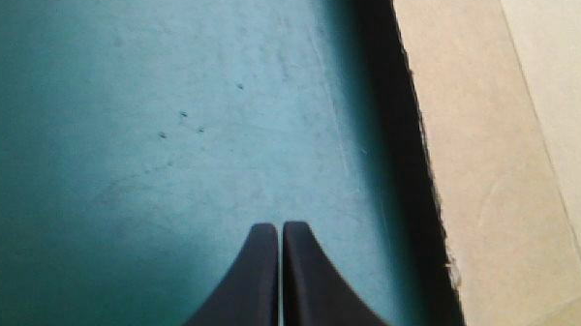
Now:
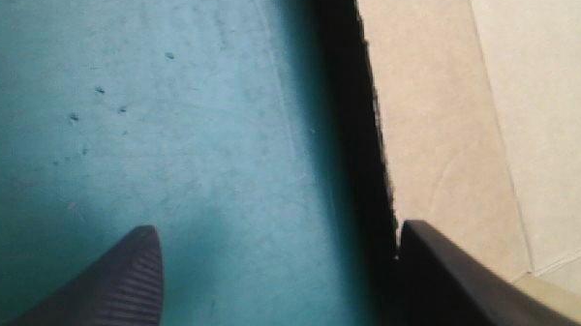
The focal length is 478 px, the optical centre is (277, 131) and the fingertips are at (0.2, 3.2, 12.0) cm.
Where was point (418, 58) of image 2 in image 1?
[462, 87]
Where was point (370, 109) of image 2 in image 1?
[416, 129]
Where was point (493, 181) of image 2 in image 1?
[544, 202]
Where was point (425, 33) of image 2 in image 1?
[469, 65]
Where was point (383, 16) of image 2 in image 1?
[427, 50]
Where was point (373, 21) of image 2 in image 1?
[417, 54]
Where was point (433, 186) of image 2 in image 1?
[480, 202]
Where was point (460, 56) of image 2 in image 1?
[504, 86]
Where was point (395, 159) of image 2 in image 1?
[441, 174]
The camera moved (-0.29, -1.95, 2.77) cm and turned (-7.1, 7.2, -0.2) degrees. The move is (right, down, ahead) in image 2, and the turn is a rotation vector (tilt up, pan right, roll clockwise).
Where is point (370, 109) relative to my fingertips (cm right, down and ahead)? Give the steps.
Same point in image 1: (416, 129)
Lens distortion: small
With the camera's turn undone = (416, 129) rotated by (7.1, -7.2, 0.2) degrees = (354, 71)
Disparity in y = 71 - 109 = -38 px
Pixels from centre = 71 - 131 = -60 px
Depth = (focal length * move down - pixels from centre * move ahead) / disparity = (478 * (-1.95) - (-60) * 2.77) / (-38) = (-932.1 - (-166.2)) / (-38) = -765.9 / (-38) = 20.2 cm
Right of the camera = (x - centre x) * depth / focal length = (370 - 277) * 20.2 / 478 = 3.9 cm
Down from the camera = (y - centre y) * depth / focal length = (109 - 131) * 20.2 / 478 = -0.9 cm
From the fingertips = (right, down, depth) - fingertips = (3.9, -0.9, 20.2) - (0.2, 3.2, 12.0) = (3.7, -4.1, 8.2) cm
Is that point where the fingertips would close? no
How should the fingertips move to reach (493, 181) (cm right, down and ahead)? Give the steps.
Same point in image 1: (544, 202)
Lens distortion: small
With the camera's turn undone = (544, 202) rotated by (7.1, -7.2, 0.2) degrees = (468, 141)
Disparity in y = 141 - 181 = -40 px
Pixels from centre = 141 - 131 = 10 px
Depth = (focal length * move down - pixels from centre * move ahead) / disparity = (478 * (-1.95) - 10 * 2.77) / (-40) = (-932.1 - 27.7) / (-40) = -959.8 / (-40) = 24.0 cm
Right of the camera = (x - centre x) * depth / focal length = (493 - 277) * 24.0 / 478 = 10.8 cm
Down from the camera = (y - centre y) * depth / focal length = (181 - 131) * 24.0 / 478 = 2.5 cm
From the fingertips = (right, down, depth) - fingertips = (10.8, 2.5, 24.0) - (0.2, 3.2, 12.0) = (10.6, -0.7, 12.0) cm
Is that point where the fingertips would close? no
